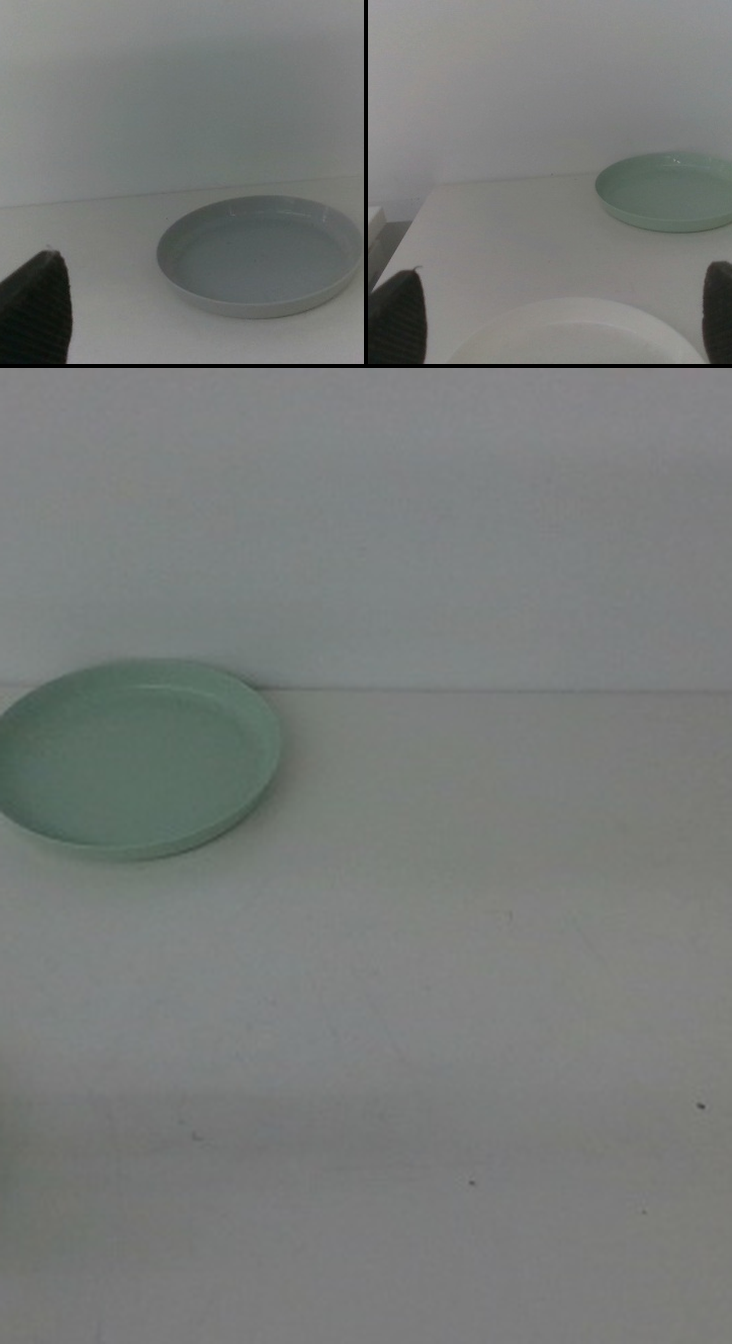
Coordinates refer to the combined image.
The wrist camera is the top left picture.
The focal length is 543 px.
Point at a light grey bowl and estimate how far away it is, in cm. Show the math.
Location: (260, 252)
Endpoints: (157, 257), (361, 257)
Span in pixels = 361 - 157 = 204 px
True span ~ 18.0 cm
Depth = focal length * true span / span in pixels = 543 * 18.0 / 204 = 47.9 cm
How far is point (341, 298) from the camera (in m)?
0.439
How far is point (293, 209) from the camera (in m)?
0.559
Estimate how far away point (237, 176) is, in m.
0.652
